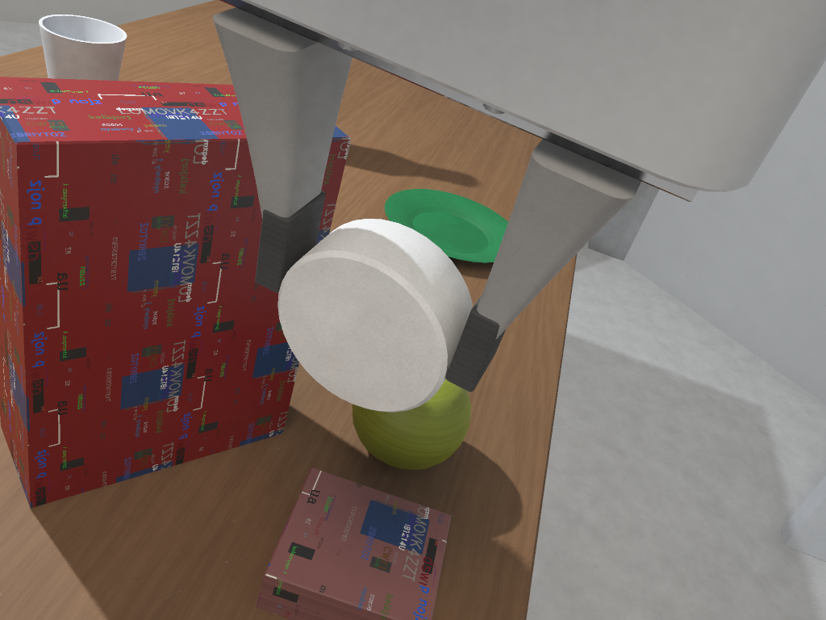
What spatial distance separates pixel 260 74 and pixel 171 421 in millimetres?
284

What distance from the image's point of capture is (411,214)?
76.7 centimetres

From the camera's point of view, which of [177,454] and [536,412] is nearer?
[177,454]

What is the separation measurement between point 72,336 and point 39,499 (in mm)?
107

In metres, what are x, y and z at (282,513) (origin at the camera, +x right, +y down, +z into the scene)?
(-0.075, 0.118, 0.418)

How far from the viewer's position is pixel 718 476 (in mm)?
1947

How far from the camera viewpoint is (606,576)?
156.3 centimetres

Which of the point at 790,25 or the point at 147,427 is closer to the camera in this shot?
the point at 790,25

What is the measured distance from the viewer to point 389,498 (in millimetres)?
410

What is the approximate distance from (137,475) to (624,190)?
35.4cm

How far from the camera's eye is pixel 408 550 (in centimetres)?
38.4

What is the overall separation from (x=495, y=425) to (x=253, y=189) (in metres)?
0.28

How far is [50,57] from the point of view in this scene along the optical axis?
0.71 metres

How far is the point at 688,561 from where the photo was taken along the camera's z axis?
5.459 ft

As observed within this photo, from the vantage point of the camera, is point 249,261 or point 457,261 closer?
point 249,261

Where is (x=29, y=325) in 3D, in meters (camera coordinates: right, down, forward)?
(-0.167, 0.007, 0.313)

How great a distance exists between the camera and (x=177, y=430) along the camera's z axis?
408 mm
